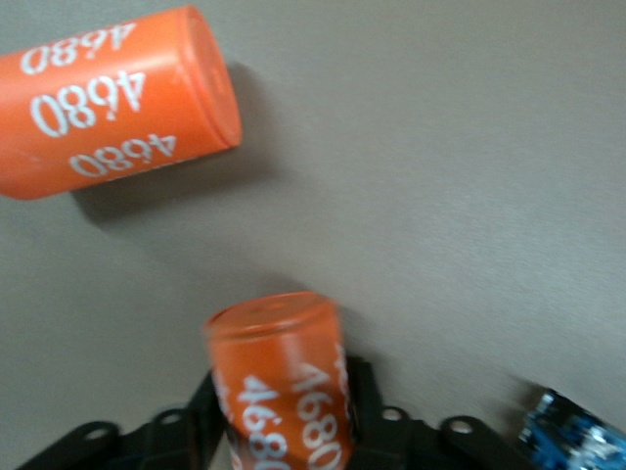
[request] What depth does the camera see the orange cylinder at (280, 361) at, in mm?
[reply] 113 millimetres
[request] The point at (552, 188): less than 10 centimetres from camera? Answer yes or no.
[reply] No
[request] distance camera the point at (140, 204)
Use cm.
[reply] 15 centimetres
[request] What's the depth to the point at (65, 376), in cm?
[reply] 16 centimetres
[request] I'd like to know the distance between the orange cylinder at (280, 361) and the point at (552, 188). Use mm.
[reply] 124 millimetres
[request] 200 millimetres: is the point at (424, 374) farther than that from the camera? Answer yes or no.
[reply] No
